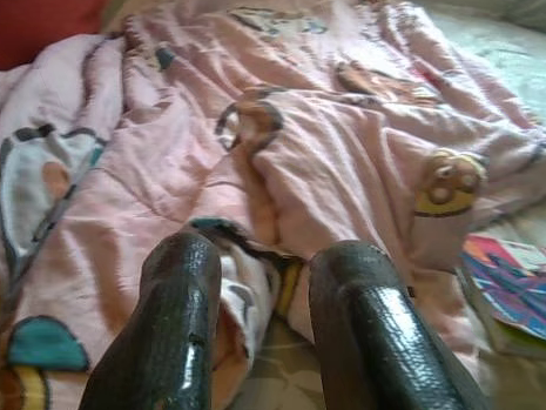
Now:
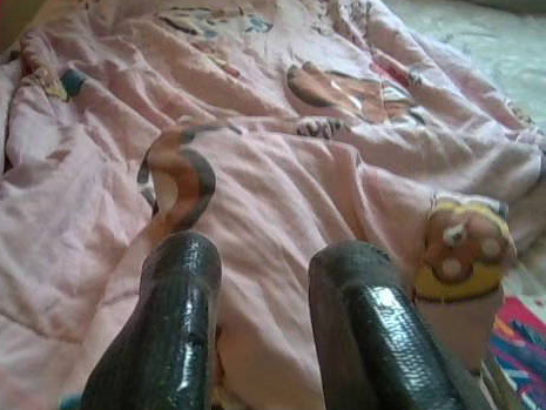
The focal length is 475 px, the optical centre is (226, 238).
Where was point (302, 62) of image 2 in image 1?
[349, 60]
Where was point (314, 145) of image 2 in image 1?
[353, 110]
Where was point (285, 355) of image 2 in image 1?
[322, 224]
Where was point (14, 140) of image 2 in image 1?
[130, 91]
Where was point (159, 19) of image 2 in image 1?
[230, 15]
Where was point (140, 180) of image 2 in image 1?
[216, 133]
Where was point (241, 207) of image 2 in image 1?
[299, 138]
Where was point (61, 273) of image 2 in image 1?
[166, 180]
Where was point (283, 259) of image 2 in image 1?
[326, 172]
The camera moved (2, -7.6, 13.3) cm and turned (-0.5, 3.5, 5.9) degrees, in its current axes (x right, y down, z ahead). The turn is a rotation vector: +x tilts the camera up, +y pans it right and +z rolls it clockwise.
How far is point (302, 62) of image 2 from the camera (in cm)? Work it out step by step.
Match in image 1: (349, 60)
Lens distortion: small
Without the rotation = (349, 60) rotated by (0.5, -3.5, -5.9) degrees = (300, 47)
Disparity in y = 47 − 62 = -15 px
Pixels from centre = 47 − 238 = -191 px
Depth = (focal length × move down − pixels from centre × move ahead) ÷ disparity = (475 × (-7.6) − (-191) × 13.3) ÷ (-15) = (-3610 − (-2540.3)) ÷ (-15) = -1069.7 ÷ (-15) = 71.3 cm
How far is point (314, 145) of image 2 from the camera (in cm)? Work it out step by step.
Match in image 1: (353, 110)
Lens distortion: small
Without the rotation = (353, 110) rotated by (0.5, -3.5, -5.9) degrees = (309, 97)
Disparity in y = 97 − 145 = -48 px
Pixels from centre = 97 − 238 = -141 px
Depth = (focal length × move down − pixels from centre × move ahead) ÷ disparity = (475 × (-7.6) − (-141) × 13.3) ÷ (-48) = (-3610 − (-1875.3)) ÷ (-48) = -1734.7 ÷ (-48) = 36.1 cm
